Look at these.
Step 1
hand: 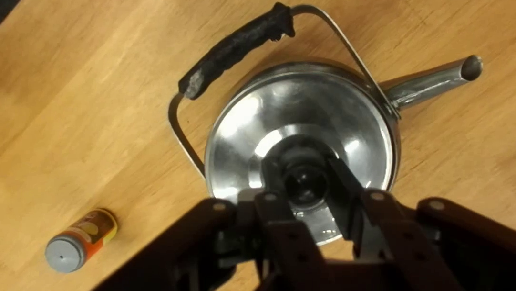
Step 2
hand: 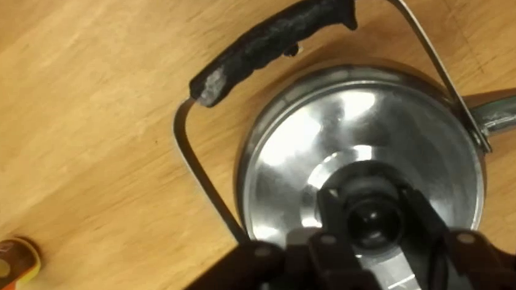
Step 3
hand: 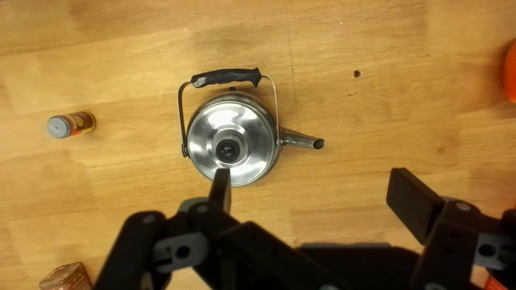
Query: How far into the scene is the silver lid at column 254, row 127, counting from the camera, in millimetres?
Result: 302 millimeters
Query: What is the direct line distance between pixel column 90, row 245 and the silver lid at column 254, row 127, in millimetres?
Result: 338 millimeters
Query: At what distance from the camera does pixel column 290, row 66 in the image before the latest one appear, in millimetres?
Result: 243 millimeters
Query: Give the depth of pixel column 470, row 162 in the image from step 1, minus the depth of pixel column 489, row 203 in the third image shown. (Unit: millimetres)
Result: -137 millimeters
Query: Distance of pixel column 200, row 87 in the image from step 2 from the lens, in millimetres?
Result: 183 millimeters
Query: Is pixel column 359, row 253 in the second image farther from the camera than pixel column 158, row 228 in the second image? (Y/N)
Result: N
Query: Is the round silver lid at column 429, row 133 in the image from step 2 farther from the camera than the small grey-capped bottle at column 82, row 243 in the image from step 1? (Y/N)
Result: N
